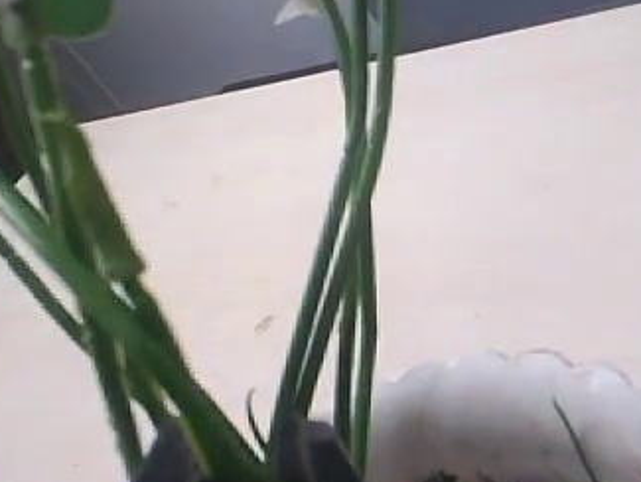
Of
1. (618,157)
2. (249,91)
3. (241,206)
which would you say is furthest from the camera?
(249,91)

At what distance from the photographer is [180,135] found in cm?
60.5

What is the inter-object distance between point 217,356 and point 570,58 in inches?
7.70

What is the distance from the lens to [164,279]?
48.3 centimetres

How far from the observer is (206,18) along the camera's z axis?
1275 mm

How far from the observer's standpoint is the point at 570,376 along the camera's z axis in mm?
175

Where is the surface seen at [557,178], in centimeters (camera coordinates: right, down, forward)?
(8.8, -2.3, 36.9)

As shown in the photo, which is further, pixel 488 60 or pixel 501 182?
pixel 488 60

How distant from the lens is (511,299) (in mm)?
337

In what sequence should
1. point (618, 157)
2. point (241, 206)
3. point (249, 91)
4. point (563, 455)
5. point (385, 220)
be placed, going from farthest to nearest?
point (249, 91), point (241, 206), point (385, 220), point (618, 157), point (563, 455)

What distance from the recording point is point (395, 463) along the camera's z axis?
20.7cm

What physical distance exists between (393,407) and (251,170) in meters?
0.322

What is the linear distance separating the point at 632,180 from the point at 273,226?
0.569ft

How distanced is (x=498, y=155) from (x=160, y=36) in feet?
3.361

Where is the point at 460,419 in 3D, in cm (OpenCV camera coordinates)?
(2.8, 3.6, 19.8)

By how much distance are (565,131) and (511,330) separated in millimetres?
100

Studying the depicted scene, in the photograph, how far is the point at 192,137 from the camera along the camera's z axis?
23.36 inches

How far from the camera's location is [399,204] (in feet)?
1.366

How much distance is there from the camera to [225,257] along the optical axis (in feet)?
1.522

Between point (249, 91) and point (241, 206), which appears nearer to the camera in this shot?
point (241, 206)

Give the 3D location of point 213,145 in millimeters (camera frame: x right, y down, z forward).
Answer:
(-63, -56, 567)

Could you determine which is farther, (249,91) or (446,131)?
(249,91)
